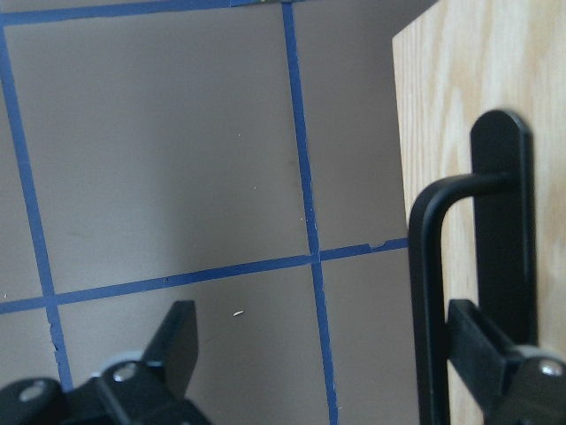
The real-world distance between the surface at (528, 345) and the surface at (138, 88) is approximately 33.7 cm.
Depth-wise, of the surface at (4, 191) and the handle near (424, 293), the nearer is the handle near (424, 293).
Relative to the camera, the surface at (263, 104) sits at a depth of 37.1 cm.
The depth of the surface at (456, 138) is 18.4 cm.
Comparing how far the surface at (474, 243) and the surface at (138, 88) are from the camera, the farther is the surface at (138, 88).
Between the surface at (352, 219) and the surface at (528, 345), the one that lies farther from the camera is the surface at (352, 219).
